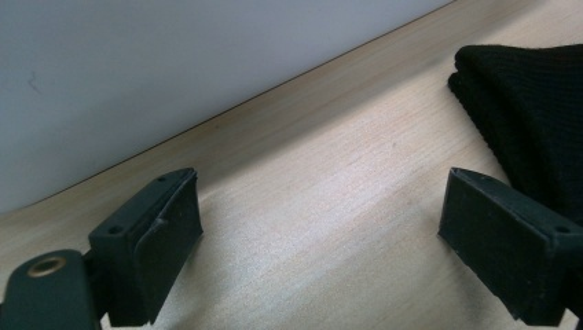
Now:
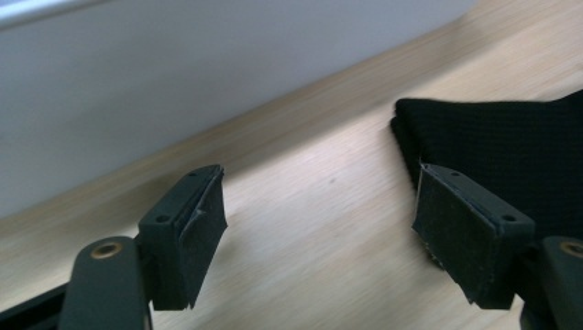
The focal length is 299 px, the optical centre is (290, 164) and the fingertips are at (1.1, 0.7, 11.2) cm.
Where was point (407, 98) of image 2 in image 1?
[471, 45]
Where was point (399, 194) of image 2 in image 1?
[474, 153]
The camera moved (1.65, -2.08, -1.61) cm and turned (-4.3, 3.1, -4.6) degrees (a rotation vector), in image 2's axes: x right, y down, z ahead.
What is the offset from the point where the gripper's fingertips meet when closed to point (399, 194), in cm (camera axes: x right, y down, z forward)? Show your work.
Same point in image 1: (474, 153)
Lens distortion: small
Without the rotation = (474, 153) rotated by (4.3, -3.1, 4.6) degrees = (454, 145)
Shift in x = 454 - 399 = 55 px
Pixels from centre = 454 - 290 = 164 px
Depth = (focal length * move right - pixels from centre * move ahead) / shift = (299 * 1.65 - 164 * (-1.61)) / 55 = (493.35 - (-264.04)) / 55 = 757.39 / 55 = 13.8 cm
Right of the camera = (x - centre x) * depth / focal length = (399 - 290) * 13.8 / 299 = 5.0 cm
Down from the camera = (y - centre y) * depth / focal length = (194 - 164) * 13.8 / 299 = 1.4 cm
Offset = (right, down, depth) - fingertips = (5.0, 1.4, 13.8) - (1.1, 0.7, 11.2) = (3.9, 0.7, 2.6) cm
Would closing now pinch that exact spot? no
